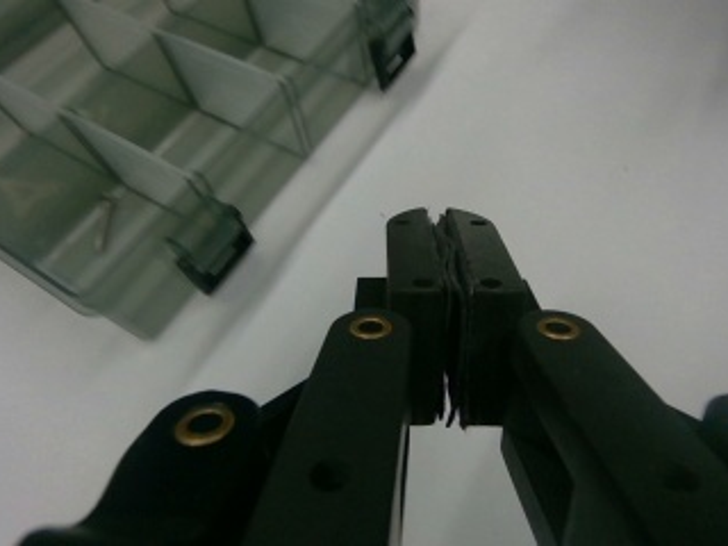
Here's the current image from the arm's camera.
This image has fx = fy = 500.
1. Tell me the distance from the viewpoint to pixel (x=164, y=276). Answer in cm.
About 16.4 centimeters.
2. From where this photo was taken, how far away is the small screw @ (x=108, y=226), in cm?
About 20.8 centimeters.
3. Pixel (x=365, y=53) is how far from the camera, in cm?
About 20.9 centimeters.
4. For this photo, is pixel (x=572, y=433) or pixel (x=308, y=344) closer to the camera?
Pixel (x=572, y=433).
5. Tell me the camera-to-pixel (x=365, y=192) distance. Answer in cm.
About 20.3 centimeters.
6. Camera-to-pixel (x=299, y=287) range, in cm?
About 18.6 centimeters.
